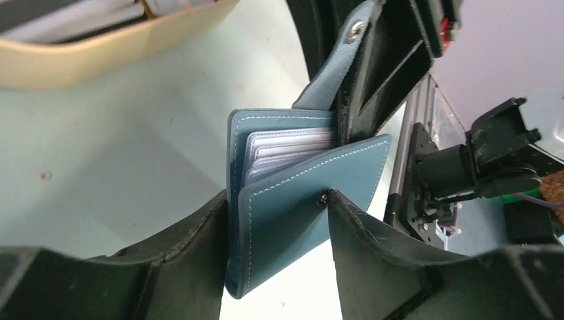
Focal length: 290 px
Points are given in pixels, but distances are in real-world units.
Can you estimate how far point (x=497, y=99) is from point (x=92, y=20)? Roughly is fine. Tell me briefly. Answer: Somewhere around 712mm.
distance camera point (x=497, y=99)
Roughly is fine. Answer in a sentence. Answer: The camera is 596mm from point (x=497, y=99).
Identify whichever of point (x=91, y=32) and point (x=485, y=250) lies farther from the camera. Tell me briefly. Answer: Farther: point (x=485, y=250)
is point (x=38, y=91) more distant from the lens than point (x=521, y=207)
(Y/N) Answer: N
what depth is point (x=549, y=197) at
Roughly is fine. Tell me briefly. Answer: Roughly 589mm from the viewpoint.
